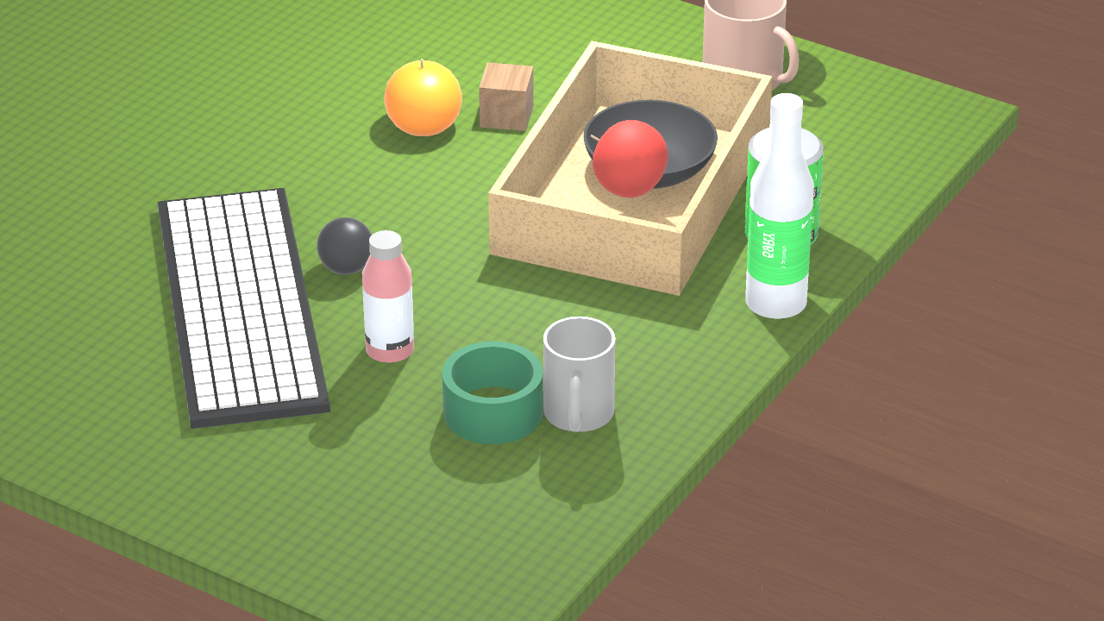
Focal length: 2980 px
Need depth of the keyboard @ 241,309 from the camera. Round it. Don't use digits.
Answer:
two hundred eighty-eight centimetres
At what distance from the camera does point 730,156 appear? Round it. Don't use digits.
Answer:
three hundred centimetres
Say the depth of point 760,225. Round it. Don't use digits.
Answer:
two hundred eighty-four centimetres
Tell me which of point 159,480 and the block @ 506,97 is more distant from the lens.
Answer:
the block @ 506,97
